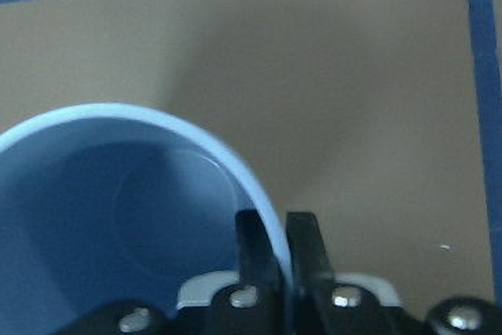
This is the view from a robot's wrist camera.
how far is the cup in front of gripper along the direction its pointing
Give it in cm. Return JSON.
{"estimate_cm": 6.1}
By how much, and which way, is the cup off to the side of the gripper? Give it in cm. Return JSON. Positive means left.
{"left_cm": 6.2}
